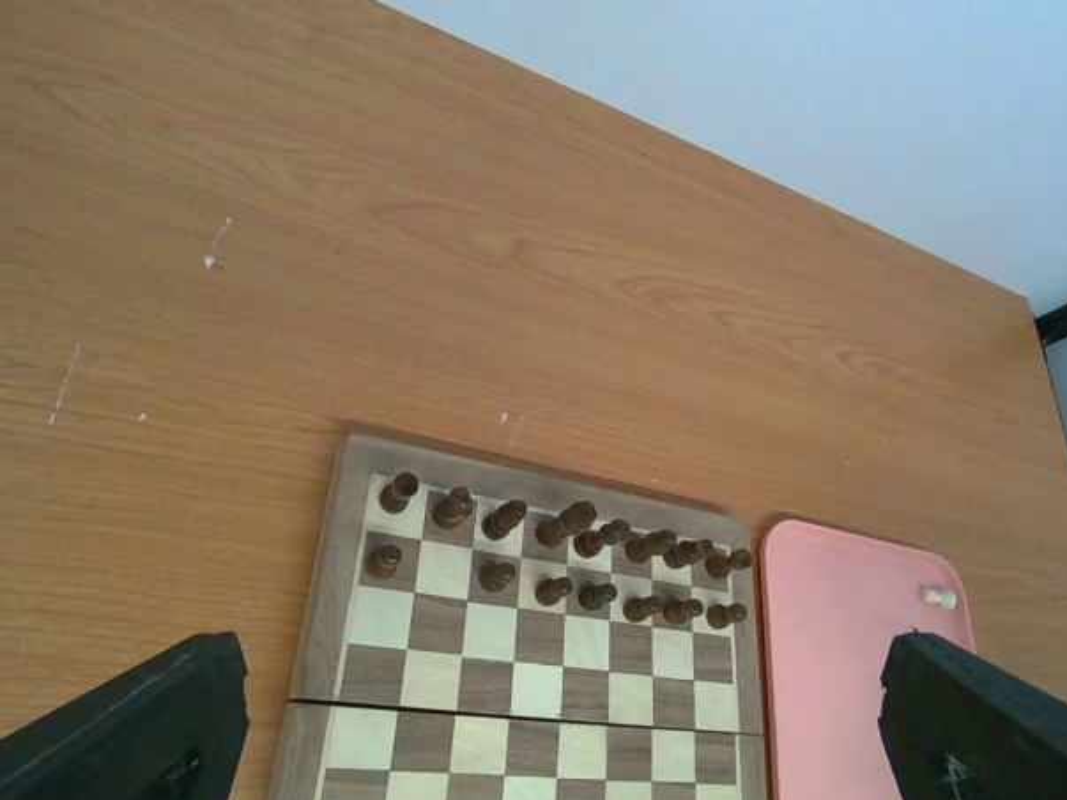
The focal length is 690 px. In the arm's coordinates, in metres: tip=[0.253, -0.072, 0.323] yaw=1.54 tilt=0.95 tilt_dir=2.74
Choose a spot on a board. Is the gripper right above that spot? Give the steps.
Board: pixel (414, 650)
Going straight down, the gripper lands at: (298, 724)
Offset right in the picture ≈ 0.054 m
Offset up in the picture ≈ 0.037 m
Picture right, in the arm's axes = (cos(yaw), sin(yaw)) = (cos(1.54), sin(1.54)) = (0.031, 1.000)
Picture up, in the arm's axes = (-sin(yaw), cos(yaw)) = (-1.000, 0.031)
Move = offset right × picture right + offset up × picture up = 0.054 × (0.031, 1.000) + 0.037 × (-1.000, 0.031) = (-0.035, 0.055) m
New position = tip + move = (0.253, -0.072) + (-0.035, 0.055) = (0.218, -0.017) m
Distance to move = √((-0.035)² + 0.055²) = 0.065 m
Lined up (within 0.02 m)? 0.065 ≥ 0.02, so no
